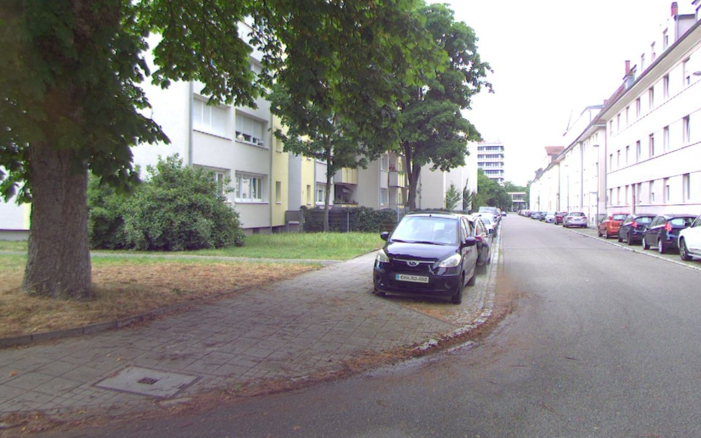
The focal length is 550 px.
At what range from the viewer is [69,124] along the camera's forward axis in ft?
20.6

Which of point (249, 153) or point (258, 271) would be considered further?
point (249, 153)

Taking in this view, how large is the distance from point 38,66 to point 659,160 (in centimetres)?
3543

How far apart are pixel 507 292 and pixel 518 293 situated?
212mm

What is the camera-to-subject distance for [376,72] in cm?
821

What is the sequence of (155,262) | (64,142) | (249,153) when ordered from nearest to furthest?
(64,142) → (155,262) → (249,153)

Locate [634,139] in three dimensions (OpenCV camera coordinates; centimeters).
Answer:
(2111, -566, 4010)

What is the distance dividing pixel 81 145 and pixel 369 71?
3989 mm

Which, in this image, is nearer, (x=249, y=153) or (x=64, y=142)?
(x=64, y=142)

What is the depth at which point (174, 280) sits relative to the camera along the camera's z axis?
9224mm

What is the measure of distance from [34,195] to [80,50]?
6.93ft

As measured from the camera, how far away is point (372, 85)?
8.47 meters

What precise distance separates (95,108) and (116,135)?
0.38m

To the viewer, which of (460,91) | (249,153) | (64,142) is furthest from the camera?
(460,91)

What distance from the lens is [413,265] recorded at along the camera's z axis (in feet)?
30.5

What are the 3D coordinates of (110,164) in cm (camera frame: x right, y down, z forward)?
(-297, -65, 683)

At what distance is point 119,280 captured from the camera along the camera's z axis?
28.0 ft

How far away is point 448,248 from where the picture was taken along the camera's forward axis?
30.7ft

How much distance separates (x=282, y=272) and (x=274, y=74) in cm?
395

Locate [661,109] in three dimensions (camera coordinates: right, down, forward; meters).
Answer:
(18.97, -6.44, 32.79)

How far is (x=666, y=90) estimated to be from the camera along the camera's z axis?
1253 inches

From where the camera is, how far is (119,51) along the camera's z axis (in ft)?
19.8

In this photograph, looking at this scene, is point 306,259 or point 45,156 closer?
point 45,156
